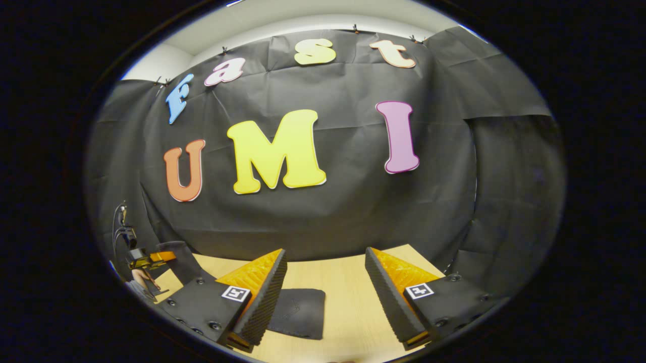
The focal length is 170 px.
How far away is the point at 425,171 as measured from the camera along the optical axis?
1.847 ft

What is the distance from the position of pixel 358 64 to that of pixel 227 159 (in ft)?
2.556

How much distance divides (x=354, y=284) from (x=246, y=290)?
0.565 metres

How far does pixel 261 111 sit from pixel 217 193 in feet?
1.481

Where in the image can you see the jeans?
(298, 312)

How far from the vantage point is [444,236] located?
584mm

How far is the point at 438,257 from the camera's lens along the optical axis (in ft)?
1.973

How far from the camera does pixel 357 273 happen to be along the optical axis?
1.829 feet

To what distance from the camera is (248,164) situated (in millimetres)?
616

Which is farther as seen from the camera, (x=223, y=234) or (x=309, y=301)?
(x=223, y=234)

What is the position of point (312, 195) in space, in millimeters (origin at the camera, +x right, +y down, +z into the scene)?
(-43, 45, 608)

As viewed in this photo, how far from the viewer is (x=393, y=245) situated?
622 mm

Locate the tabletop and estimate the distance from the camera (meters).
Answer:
(347,308), 0.363 meters

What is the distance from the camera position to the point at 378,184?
58.2 cm

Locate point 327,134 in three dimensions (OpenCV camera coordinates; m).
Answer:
(0.015, -0.213, 0.585)

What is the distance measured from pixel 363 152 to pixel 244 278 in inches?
22.21

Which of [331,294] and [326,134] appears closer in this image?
[331,294]

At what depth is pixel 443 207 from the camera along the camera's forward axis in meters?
0.571
